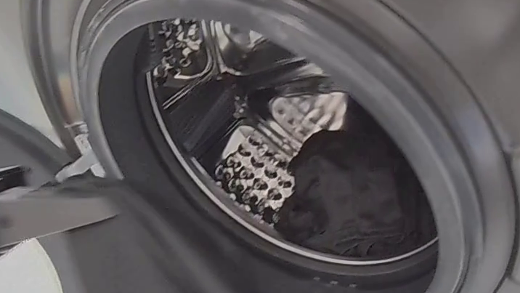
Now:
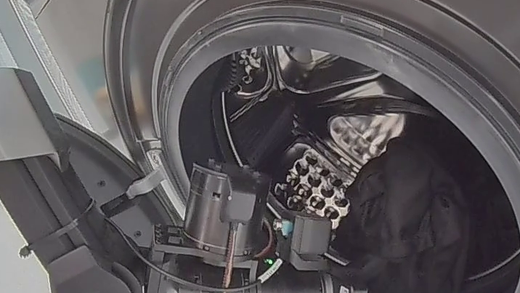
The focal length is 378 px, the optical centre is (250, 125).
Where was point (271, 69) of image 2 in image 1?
[211, 51]
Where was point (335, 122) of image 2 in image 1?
[278, 103]
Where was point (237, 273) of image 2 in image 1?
moved
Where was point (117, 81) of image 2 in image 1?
[39, 65]
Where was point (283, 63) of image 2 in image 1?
[222, 45]
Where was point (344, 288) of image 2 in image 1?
moved
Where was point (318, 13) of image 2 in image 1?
out of view
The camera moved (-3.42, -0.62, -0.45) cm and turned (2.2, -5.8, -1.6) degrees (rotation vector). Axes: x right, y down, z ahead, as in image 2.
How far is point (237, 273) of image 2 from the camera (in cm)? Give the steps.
Match in image 1: it moved, so can't triangulate
Depth by eye ≈ 24.6 cm
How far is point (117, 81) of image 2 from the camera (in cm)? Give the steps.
Match in image 1: (39, 65)
Lens distortion: too large to triangulate
Depth by eye ≈ 34.1 cm
